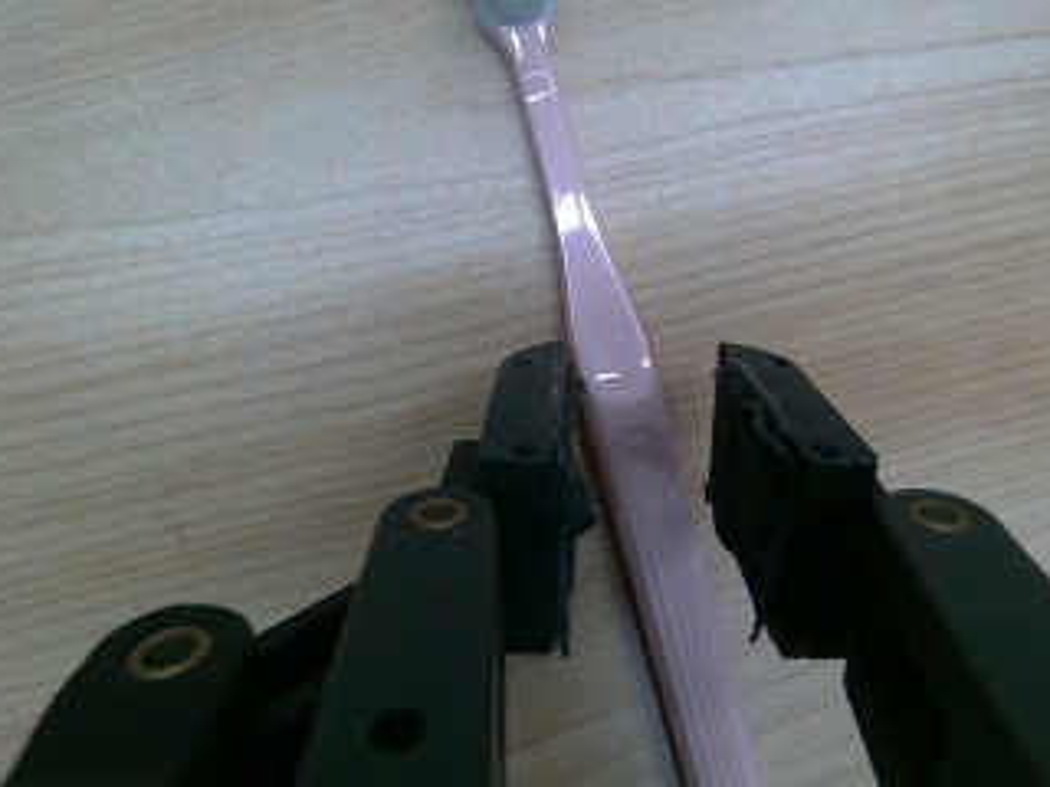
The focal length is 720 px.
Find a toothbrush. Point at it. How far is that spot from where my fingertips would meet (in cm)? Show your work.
Where the fingertips would meet: pixel (632, 441), depth: about 11.4 cm
Toothbrush: pixel (625, 408), depth: about 11.3 cm
Ahead = object depth - fingertip depth = 11.3 - 11.4 = -0.1 cm
Right of the fingertips: about -0.1 cm
Down from the fingertips: about -0.5 cm
Distance = sqrt(ahead^2 + right^2 + down^2) = sqrt((-0.1)^2 + (-0.1)^2 + (-0.5)^2) = 0.5 cm
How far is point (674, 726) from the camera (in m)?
0.121
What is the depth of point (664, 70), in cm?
11.2
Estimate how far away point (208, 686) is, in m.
0.054
